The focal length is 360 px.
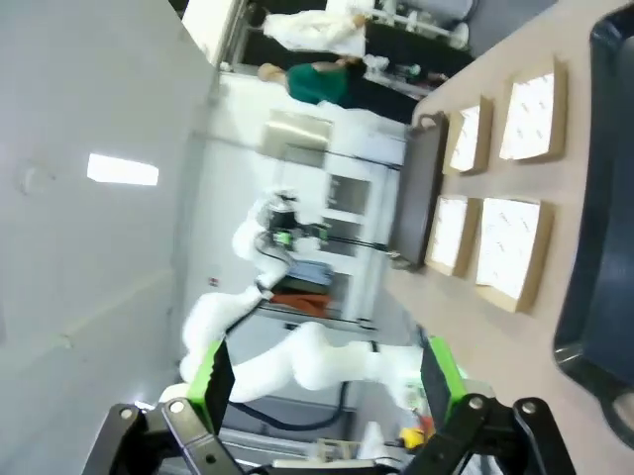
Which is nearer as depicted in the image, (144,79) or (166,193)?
(144,79)

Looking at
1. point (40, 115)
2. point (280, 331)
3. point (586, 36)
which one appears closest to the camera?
point (586, 36)

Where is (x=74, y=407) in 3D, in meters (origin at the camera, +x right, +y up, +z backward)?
(-1.881, -1.229, -2.079)

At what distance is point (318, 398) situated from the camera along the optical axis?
14.587ft

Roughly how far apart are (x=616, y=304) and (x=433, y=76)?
3.016m

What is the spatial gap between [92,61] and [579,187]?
2.544 metres

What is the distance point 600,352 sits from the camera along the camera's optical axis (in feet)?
0.833

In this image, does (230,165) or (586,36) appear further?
(230,165)

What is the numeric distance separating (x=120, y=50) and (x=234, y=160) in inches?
86.13

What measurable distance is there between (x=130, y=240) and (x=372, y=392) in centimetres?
290.3

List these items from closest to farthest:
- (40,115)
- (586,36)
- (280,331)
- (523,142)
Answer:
(586,36) < (523,142) < (40,115) < (280,331)

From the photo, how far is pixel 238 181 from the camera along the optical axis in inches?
163.85

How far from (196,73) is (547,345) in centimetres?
398.6

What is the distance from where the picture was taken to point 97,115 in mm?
2002

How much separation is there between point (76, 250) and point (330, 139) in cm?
302.8

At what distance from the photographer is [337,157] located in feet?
13.653

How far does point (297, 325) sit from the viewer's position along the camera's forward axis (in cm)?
405.4

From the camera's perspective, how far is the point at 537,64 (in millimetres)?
388

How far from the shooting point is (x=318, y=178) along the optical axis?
419.9 cm

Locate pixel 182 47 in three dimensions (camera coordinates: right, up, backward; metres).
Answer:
(-1.349, 1.928, -2.935)

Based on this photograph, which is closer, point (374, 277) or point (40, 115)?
point (40, 115)

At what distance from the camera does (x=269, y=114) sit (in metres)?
4.106

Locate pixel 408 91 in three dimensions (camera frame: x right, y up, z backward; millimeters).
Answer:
(782, 1395, -2983)
